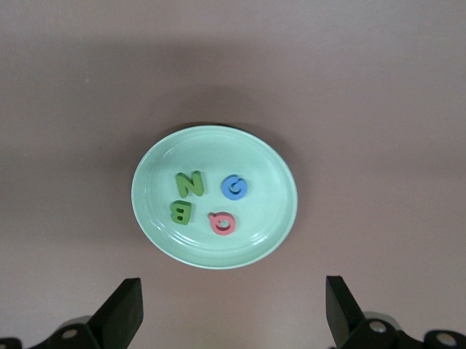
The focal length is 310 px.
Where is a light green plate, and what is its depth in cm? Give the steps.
Position in the image: (221, 151)
Edges: (132, 197), (297, 197)
Size in the image = 297 - 132 = 165 px
True size ≈ 19.6 cm
Depth = focal length · true size / size in the image = 310 · 19.6 / 165 = 36.8 cm
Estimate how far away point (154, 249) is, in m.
0.434
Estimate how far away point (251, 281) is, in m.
0.455
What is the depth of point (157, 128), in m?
0.363
